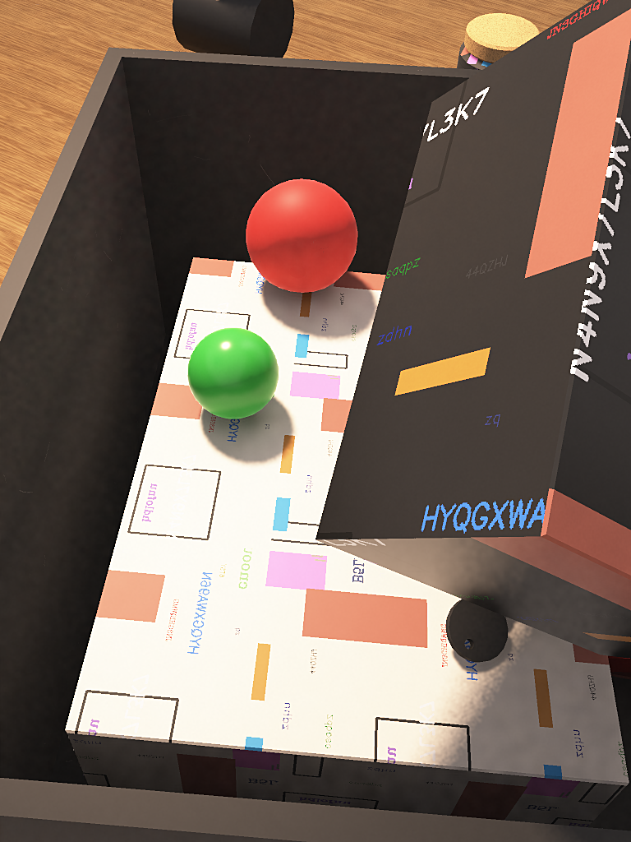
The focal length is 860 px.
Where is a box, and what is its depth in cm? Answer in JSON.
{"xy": [304, 623], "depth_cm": 34.1}
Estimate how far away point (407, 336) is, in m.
0.274
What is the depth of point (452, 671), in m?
0.331
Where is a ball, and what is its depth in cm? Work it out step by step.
Location: (232, 372)
Opposite edges: (187, 373), (278, 373)
Span in pixels = 278 - 187 = 91 px
Real span ≈ 4.1 cm
Distance = focal length · real span / span in pixels = 860 · 4.1 / 91 = 38.7 cm
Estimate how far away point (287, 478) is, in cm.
38.9
